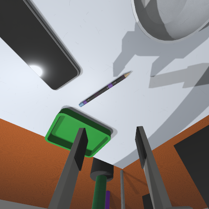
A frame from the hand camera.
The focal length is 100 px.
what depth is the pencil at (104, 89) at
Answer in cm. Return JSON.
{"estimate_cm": 20}
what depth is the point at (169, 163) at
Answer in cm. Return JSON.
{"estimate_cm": 153}
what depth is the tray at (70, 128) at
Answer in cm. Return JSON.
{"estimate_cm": 28}
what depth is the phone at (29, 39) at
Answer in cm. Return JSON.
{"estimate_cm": 18}
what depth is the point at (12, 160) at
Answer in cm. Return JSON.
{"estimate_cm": 182}
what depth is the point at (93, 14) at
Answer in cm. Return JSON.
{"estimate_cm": 15}
